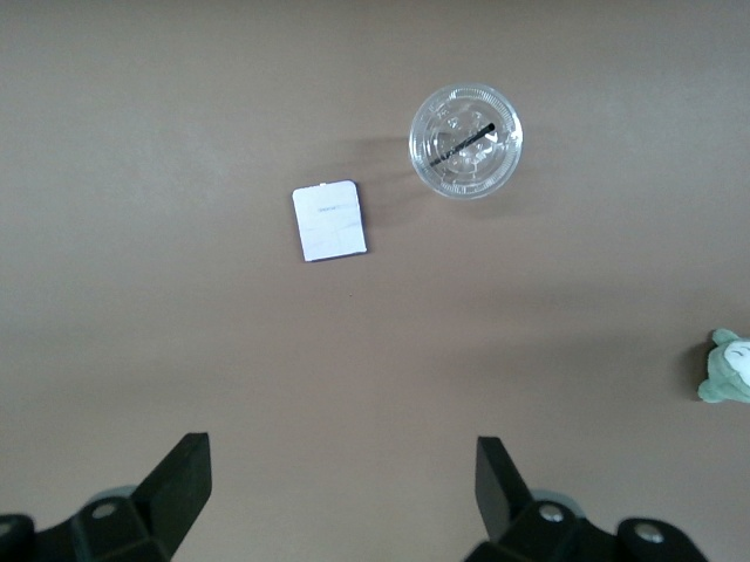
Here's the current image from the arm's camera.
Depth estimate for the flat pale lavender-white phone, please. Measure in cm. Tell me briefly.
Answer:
53.3 cm.
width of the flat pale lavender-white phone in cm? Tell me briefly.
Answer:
It measures about 7.6 cm.
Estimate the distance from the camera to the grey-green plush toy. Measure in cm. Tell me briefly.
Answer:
That's 52.6 cm.
